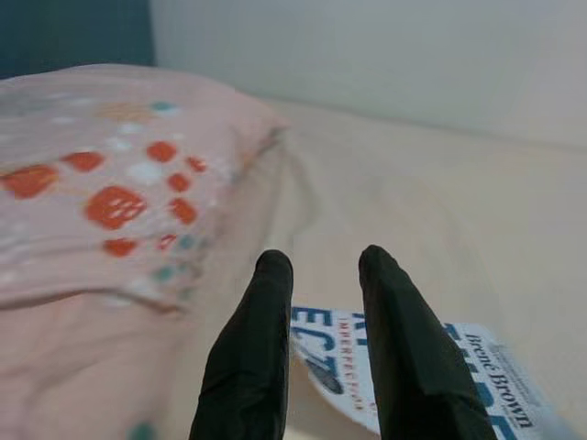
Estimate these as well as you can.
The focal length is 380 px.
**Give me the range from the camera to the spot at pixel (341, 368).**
295 mm

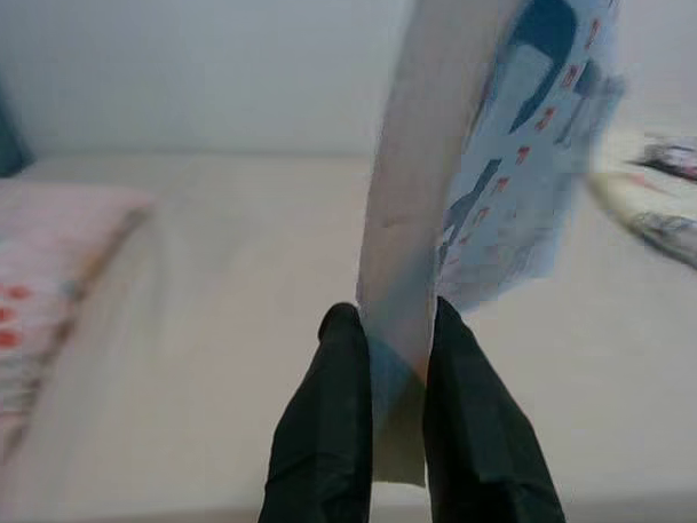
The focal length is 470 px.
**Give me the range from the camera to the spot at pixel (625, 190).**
932 mm

